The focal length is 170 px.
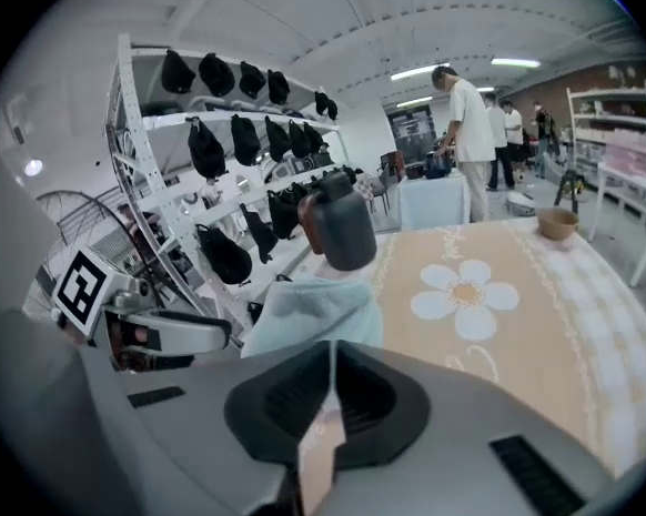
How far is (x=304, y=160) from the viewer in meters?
1.433

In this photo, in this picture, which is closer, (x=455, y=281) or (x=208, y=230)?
(x=455, y=281)

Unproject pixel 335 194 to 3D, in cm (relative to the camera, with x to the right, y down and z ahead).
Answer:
(2.5, -12.9, 32.6)

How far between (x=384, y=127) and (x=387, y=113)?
59.0cm

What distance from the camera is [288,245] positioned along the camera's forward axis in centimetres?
93.6

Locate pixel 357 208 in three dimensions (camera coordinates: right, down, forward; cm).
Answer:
(7.3, -10.6, 33.9)

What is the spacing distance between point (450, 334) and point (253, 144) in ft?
3.094

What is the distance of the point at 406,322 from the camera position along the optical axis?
228 mm

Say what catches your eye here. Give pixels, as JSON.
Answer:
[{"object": "towel", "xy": [308, 311]}]

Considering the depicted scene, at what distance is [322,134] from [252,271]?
1.838m

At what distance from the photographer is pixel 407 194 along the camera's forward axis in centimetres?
143.0

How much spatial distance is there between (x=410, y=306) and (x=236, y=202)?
742 mm

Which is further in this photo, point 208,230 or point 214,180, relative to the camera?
point 214,180

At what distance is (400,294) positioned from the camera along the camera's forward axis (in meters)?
0.281

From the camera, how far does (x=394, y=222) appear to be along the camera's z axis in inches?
93.91

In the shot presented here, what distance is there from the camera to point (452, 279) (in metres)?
0.255

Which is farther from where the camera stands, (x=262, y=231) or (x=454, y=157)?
(x=454, y=157)

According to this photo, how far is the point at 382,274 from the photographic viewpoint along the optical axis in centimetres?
34.7
